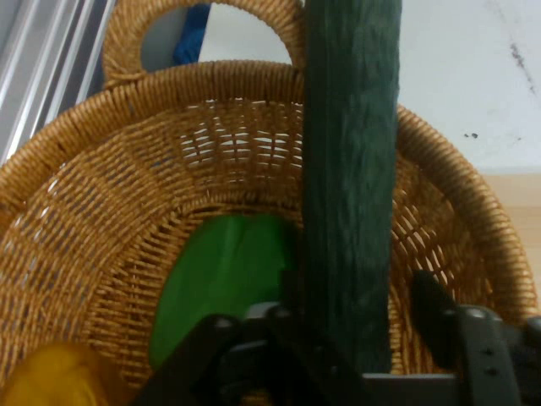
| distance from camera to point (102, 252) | 286 millimetres |
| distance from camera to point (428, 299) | 154 millimetres |
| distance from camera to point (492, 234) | 206 millimetres |
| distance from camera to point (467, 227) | 219 millimetres |
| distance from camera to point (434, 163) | 224 millimetres |
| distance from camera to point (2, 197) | 245 millimetres |
